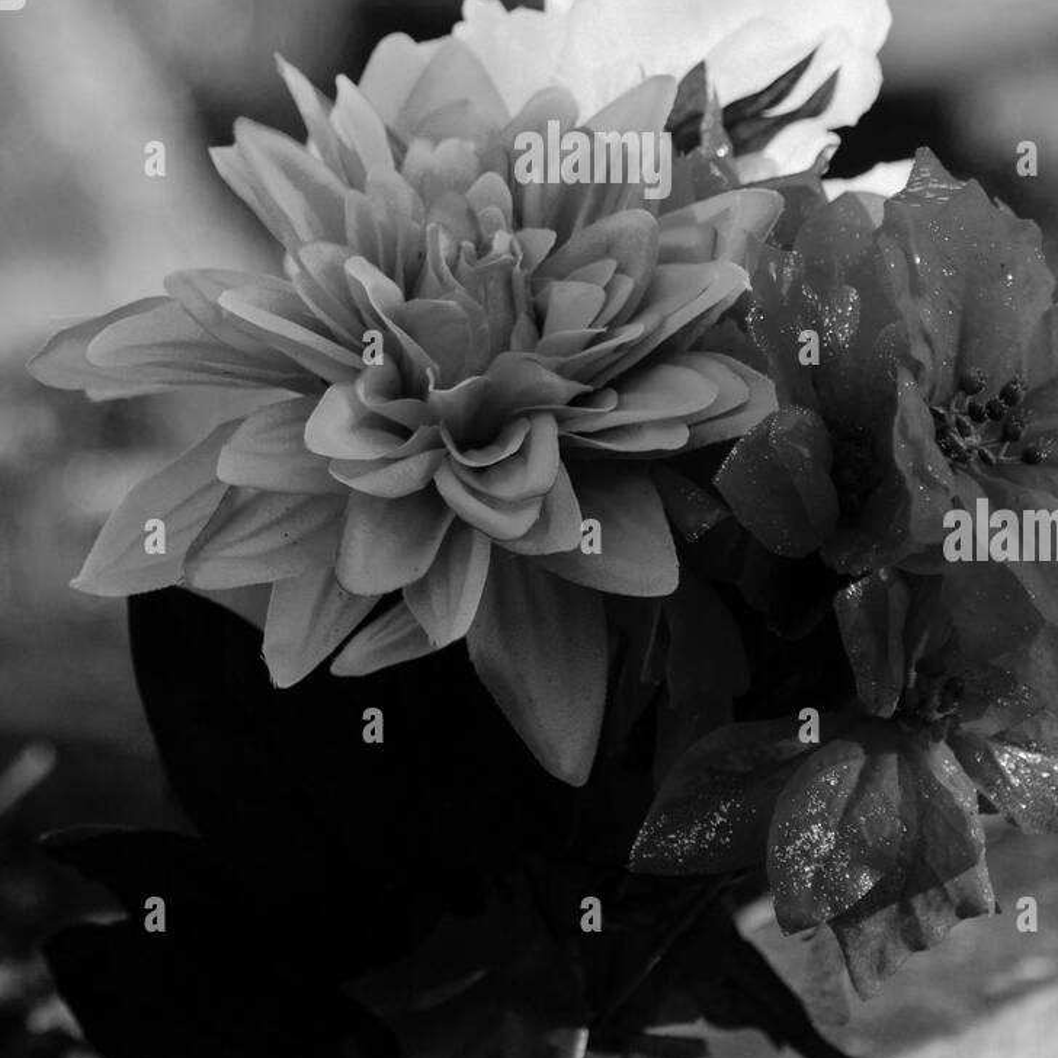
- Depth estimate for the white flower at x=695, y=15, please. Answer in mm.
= 688
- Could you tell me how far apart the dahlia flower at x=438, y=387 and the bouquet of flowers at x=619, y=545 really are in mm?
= 46
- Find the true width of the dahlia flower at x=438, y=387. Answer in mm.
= 136
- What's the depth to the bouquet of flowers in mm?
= 611
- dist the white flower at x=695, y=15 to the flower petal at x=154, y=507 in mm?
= 155
